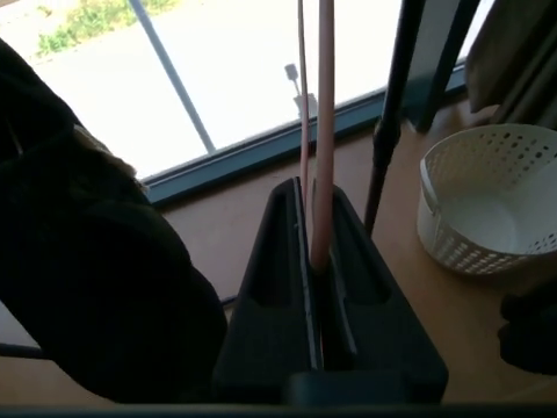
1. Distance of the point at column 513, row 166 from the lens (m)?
1.16
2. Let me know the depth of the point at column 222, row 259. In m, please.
1.36
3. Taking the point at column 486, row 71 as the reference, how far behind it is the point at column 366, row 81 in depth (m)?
0.23
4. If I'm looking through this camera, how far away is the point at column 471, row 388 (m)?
1.06
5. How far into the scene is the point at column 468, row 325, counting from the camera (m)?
1.13
